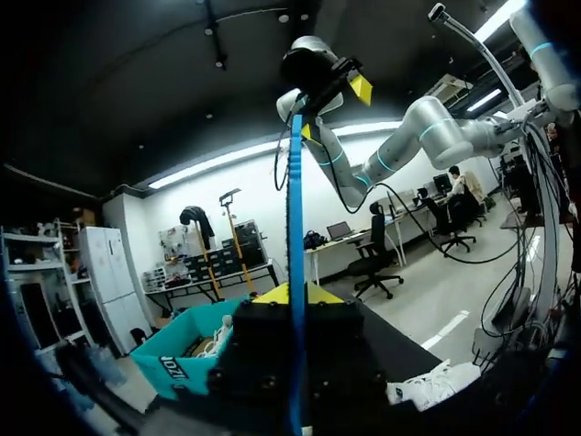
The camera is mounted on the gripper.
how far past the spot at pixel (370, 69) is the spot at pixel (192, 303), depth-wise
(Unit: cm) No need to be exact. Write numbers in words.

sixty-one centimetres

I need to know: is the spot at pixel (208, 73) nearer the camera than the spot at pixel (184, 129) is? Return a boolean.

true

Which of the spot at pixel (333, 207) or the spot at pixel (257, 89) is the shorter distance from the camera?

the spot at pixel (257, 89)

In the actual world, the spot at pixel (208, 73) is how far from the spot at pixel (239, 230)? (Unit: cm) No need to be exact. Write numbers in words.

two hundred thirty-four centimetres

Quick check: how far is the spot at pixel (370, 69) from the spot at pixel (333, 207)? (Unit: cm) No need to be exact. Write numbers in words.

two hundred seventy-one centimetres

